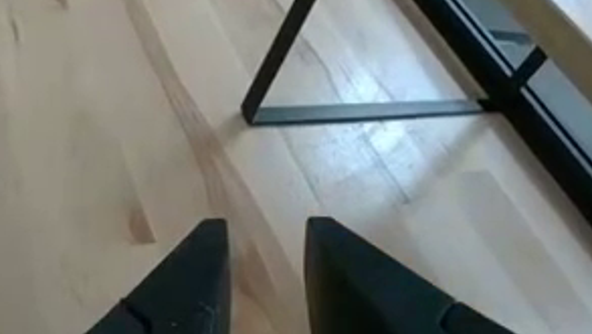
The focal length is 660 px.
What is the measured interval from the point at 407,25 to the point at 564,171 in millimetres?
142

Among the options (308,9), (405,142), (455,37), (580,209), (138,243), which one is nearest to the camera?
(138,243)

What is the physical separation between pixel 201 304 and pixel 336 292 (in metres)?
0.02

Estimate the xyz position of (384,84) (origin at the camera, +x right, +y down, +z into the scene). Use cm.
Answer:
(5.3, -5.1, 41.4)

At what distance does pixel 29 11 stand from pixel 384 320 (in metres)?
0.29

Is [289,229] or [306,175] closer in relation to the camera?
[289,229]

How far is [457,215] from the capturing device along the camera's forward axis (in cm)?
36.4

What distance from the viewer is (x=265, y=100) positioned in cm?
35.0

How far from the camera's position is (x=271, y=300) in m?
0.27

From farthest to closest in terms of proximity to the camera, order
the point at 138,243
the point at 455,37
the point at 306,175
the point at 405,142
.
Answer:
the point at 455,37 > the point at 405,142 > the point at 306,175 > the point at 138,243

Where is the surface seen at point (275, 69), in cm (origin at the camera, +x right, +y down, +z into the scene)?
(-1.0, -4.5, 30.7)

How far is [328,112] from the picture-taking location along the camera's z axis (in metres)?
0.37

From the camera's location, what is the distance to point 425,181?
37.0 centimetres

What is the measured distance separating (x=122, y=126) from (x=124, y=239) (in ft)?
0.20

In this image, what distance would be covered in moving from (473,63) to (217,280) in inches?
16.27

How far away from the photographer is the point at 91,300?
0.23m

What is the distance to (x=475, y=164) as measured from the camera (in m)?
0.40

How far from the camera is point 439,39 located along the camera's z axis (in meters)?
0.48

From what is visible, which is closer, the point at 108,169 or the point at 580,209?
the point at 108,169

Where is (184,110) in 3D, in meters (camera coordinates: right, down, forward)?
(-0.054, -0.028, 0.318)

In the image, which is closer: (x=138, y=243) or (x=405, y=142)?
(x=138, y=243)

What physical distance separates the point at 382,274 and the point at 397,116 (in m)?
0.32

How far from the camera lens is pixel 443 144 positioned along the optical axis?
0.40 metres
